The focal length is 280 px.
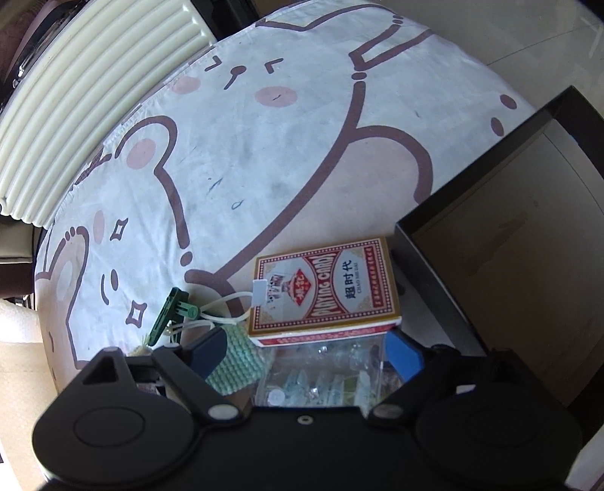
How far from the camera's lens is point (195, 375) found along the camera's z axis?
0.07 metres

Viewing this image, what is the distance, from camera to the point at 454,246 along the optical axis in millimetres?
171

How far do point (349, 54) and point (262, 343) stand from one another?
27.5 cm

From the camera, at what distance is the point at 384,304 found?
5.74 inches

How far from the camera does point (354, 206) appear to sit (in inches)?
7.70

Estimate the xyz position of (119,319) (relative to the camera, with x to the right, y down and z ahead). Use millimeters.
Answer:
(-193, 59, 237)

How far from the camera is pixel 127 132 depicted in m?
0.28

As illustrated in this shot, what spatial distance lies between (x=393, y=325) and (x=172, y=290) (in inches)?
6.54

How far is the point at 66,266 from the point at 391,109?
0.44m

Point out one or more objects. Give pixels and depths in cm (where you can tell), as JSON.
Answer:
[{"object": "black open box", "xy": [510, 242], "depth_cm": 16.1}, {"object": "bear-print cloth", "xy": [264, 151], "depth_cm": 22.4}, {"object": "card pack", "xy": [325, 291], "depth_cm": 15.9}, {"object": "clear box", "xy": [321, 374]}]

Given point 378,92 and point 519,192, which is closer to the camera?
point 519,192

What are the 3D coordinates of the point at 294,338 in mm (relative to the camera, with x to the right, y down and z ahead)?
(-8, 43, 154)

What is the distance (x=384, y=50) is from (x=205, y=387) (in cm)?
30.7

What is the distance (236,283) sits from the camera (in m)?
0.21

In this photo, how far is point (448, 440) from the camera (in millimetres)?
43

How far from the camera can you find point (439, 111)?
7.57 inches

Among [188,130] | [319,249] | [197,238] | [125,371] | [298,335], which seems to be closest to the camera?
[125,371]

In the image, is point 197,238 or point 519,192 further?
point 197,238
